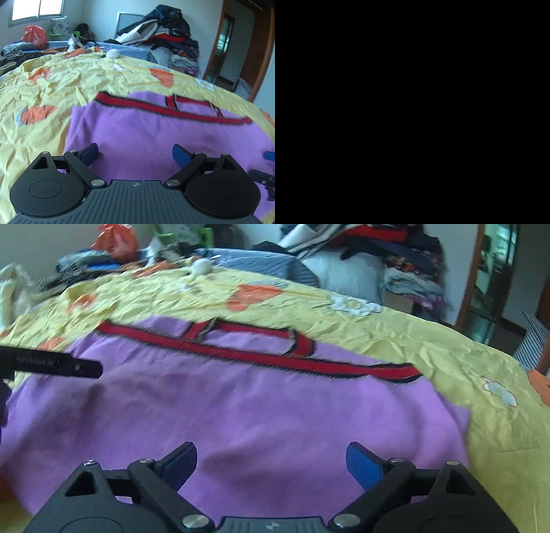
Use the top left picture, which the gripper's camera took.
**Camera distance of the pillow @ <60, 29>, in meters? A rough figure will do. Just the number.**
1.50

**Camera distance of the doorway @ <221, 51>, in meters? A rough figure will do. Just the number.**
2.99

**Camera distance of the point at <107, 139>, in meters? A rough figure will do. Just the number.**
0.17

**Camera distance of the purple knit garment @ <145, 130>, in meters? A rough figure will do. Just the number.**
0.19

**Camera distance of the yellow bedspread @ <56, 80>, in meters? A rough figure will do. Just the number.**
0.28

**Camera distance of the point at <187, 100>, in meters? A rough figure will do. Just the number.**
0.31

